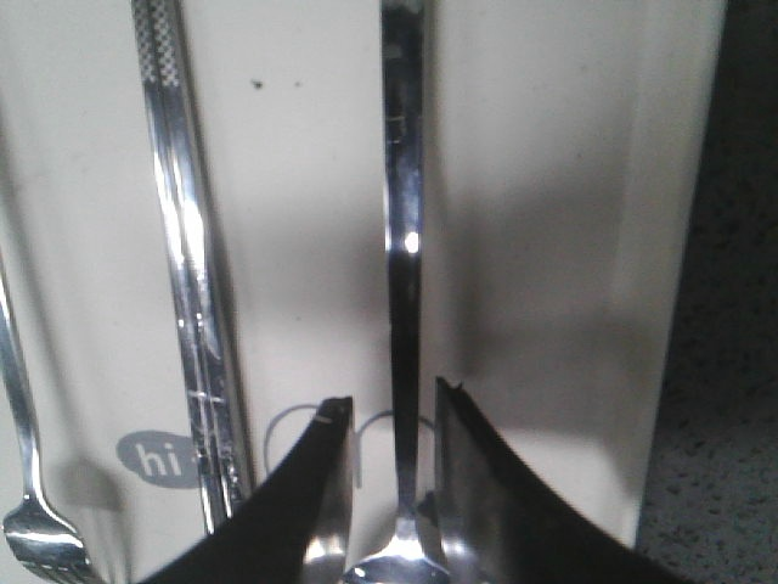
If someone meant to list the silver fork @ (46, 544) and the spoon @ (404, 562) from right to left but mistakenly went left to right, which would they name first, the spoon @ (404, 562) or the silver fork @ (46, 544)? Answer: the silver fork
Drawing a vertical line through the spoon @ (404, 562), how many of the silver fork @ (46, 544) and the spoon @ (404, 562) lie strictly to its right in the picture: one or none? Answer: none
